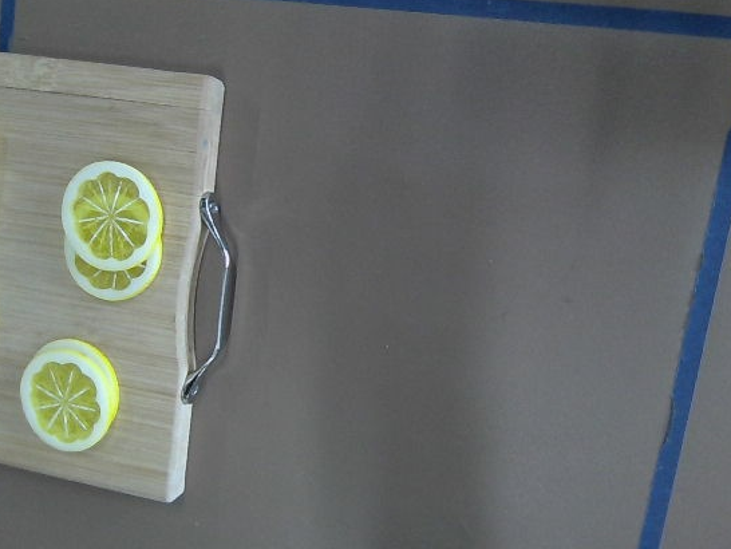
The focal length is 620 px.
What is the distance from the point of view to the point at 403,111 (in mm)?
323

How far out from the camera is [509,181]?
315mm

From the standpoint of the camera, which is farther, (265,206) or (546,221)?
(265,206)

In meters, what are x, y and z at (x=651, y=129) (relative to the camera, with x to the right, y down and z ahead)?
(0.139, -0.070, 0.298)

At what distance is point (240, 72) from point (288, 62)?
2.8cm

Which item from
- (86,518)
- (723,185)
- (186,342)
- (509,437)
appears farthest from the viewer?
(86,518)

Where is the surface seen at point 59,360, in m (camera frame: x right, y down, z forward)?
(-0.173, 0.049, 0.353)

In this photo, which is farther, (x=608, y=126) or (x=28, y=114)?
(x=28, y=114)

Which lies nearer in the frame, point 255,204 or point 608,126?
point 608,126

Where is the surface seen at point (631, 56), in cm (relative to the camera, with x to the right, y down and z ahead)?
(12.8, -10.5, 29.8)

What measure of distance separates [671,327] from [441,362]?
11.7cm

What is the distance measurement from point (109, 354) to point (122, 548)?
0.127 metres

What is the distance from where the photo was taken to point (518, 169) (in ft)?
1.028

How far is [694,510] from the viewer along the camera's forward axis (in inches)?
12.17

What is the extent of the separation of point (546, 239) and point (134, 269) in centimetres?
22.0

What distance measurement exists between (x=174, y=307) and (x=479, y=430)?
7.08 inches

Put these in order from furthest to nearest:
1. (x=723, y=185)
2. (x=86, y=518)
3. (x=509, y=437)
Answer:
(x=86, y=518) → (x=509, y=437) → (x=723, y=185)

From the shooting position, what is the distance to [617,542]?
319 millimetres

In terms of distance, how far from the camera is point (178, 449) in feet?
1.166

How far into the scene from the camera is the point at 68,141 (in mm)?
348

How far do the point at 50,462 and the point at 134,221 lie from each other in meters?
0.158

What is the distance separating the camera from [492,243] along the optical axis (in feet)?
1.048

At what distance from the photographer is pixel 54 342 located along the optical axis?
360mm
